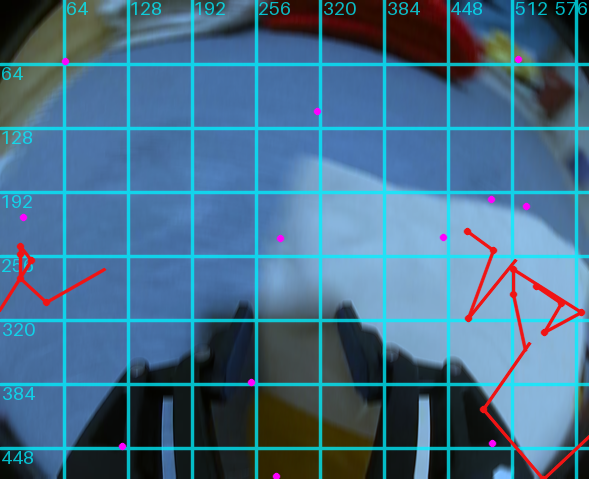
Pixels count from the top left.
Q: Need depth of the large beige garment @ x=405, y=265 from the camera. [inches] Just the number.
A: 5.9
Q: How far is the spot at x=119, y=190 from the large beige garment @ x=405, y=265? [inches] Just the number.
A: 10.1
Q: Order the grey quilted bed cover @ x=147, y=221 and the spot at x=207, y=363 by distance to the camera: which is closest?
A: spot at x=207, y=363
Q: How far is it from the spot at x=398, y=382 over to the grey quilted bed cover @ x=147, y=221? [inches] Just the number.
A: 7.6
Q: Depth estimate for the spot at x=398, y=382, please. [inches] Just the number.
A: 2.4
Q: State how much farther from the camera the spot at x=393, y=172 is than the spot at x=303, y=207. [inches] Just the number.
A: 1.1
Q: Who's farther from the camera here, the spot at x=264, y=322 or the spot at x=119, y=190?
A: spot at x=119, y=190
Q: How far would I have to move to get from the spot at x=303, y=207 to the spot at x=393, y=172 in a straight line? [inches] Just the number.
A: 4.1
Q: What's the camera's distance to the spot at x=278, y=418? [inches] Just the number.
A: 4.4
